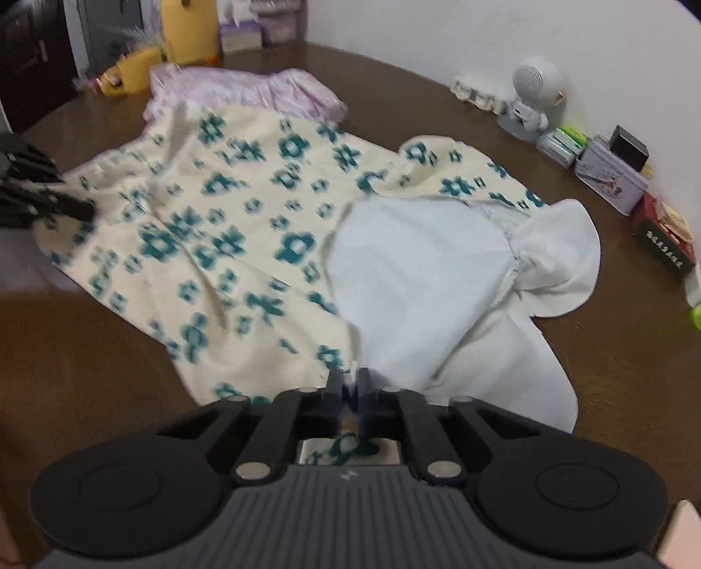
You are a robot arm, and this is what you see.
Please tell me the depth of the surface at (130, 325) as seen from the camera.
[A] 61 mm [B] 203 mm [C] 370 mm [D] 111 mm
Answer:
[B] 203 mm
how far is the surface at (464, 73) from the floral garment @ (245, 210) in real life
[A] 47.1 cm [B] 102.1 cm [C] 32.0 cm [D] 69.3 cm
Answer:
[A] 47.1 cm
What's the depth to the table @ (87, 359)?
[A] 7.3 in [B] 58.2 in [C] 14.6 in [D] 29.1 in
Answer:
[A] 7.3 in
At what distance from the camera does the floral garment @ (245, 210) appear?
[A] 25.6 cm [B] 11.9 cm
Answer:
[A] 25.6 cm
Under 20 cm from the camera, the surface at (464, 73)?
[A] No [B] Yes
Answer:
[A] No
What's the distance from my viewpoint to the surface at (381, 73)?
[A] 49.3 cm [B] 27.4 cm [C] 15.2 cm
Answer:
[A] 49.3 cm
